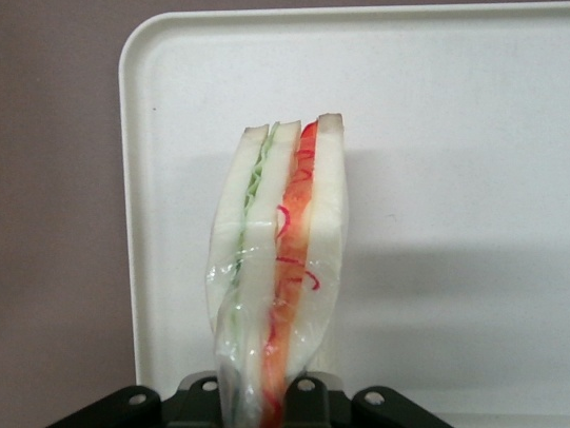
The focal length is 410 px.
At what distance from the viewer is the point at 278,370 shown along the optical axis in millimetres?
124

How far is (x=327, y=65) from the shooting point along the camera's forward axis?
24.4cm

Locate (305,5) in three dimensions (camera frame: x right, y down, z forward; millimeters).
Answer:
(12, -123, 244)

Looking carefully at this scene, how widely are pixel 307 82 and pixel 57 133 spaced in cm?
16.2

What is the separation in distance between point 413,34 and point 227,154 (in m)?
0.132

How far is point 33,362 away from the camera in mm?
283

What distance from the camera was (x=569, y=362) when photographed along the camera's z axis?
246 mm

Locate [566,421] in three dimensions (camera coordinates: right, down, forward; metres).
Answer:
(0.179, 0.132, 0.249)

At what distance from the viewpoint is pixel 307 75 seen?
0.807 feet

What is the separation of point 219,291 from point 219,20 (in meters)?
0.173

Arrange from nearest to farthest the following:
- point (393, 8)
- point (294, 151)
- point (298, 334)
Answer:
point (298, 334) < point (294, 151) < point (393, 8)

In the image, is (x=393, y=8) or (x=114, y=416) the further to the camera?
(x=393, y=8)

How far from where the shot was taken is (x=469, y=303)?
0.249 m

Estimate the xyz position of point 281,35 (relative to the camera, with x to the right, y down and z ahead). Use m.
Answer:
(-0.002, -0.106, 0.245)

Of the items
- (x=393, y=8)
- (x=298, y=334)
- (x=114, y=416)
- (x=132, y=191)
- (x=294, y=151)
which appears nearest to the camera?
(x=114, y=416)

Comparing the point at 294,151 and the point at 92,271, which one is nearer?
the point at 294,151

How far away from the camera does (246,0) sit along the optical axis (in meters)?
0.247

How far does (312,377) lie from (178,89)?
19.7cm

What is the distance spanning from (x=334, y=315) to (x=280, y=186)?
12.4 centimetres

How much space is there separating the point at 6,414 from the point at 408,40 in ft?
1.190

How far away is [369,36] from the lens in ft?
0.789

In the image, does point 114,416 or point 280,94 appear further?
point 280,94

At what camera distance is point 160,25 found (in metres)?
0.244
